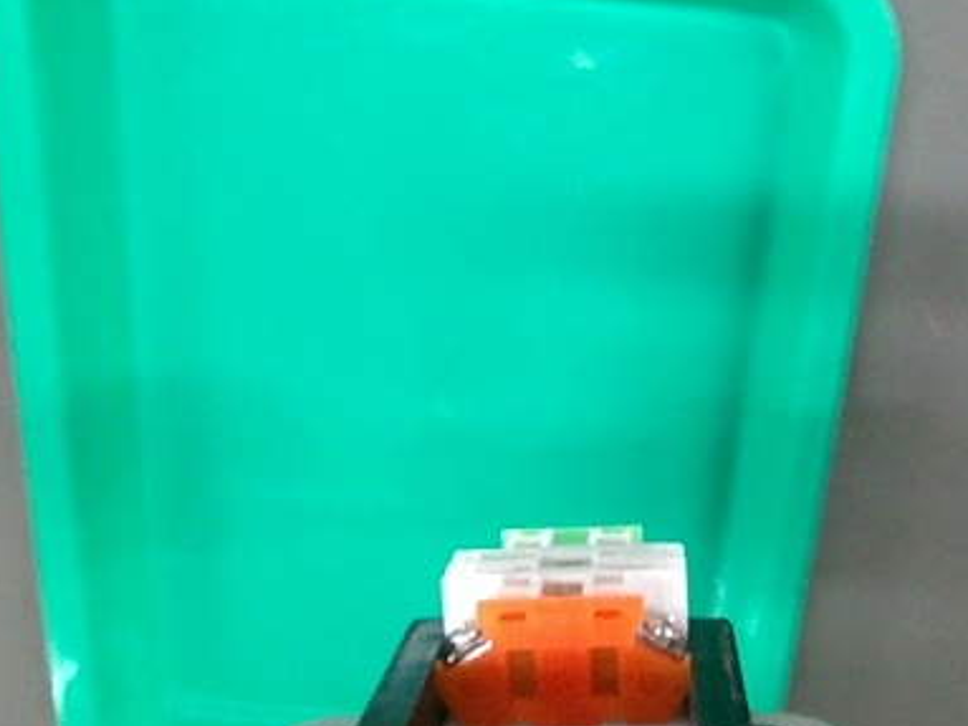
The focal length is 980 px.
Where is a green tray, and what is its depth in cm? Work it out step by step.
Position in the image: (433, 221)
Edge pixels: (8, 303), (840, 394)
Span in pixels = √((840 − 8)² + (394 − 303)²) = 837 px
Real span ≈ 26.5 cm
Depth = focal length × real span ÷ span in pixels = 980 × 26.5 ÷ 837 = 31.0 cm
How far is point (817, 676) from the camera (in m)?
0.390
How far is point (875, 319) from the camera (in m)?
0.340
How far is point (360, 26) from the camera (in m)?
0.305
